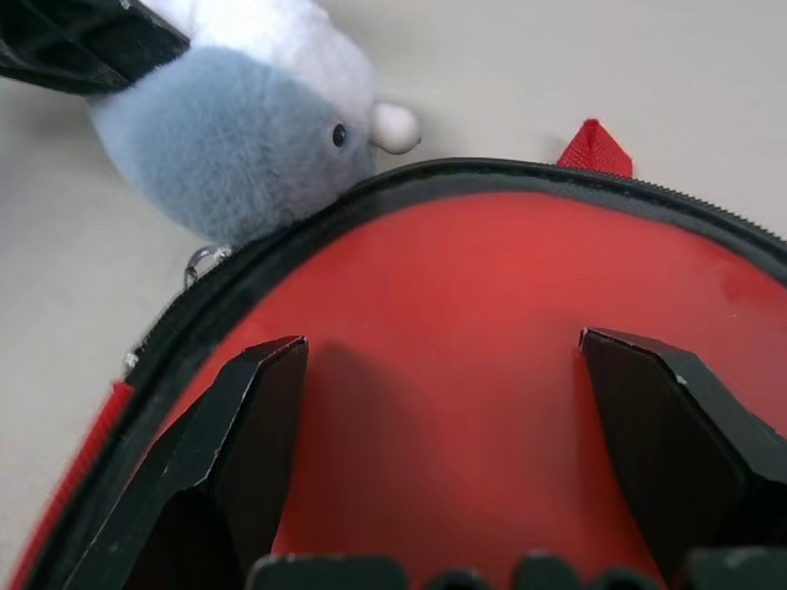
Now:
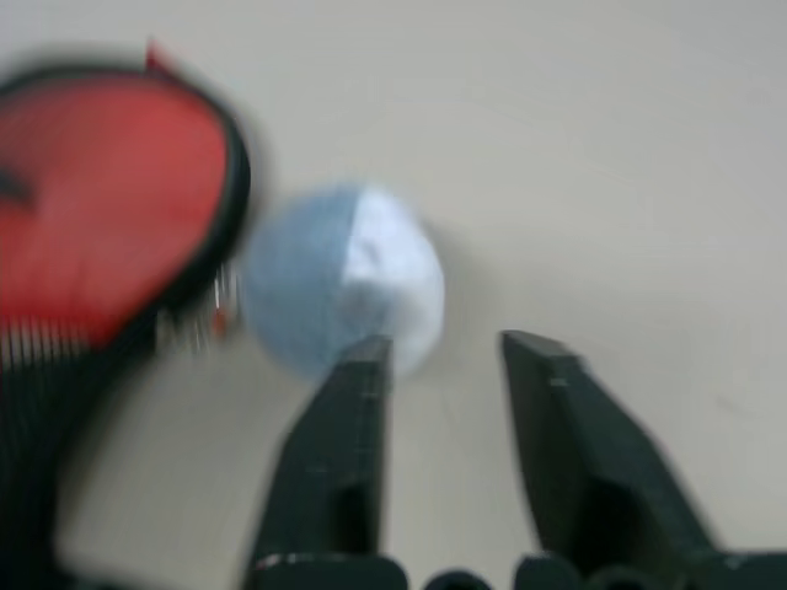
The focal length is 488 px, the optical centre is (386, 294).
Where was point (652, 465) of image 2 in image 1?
on the gripper
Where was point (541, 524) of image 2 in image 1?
on the gripper
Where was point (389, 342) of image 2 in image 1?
moved
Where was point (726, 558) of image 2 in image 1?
on the gripper
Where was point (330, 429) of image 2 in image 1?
on the gripper
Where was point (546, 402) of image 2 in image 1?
on the gripper
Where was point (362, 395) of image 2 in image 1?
on the gripper
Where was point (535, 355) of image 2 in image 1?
on the gripper
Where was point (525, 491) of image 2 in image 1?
on the gripper
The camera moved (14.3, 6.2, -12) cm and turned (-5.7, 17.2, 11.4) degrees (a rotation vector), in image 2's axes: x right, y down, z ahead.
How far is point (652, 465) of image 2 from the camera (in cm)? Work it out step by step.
Match in image 1: it moves with the camera, so can't triangulate
Estimated depth ≈ 6.4 cm
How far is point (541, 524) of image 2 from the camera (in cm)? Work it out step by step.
Match in image 1: it moves with the camera, so can't triangulate
Estimated depth ≈ 7.6 cm
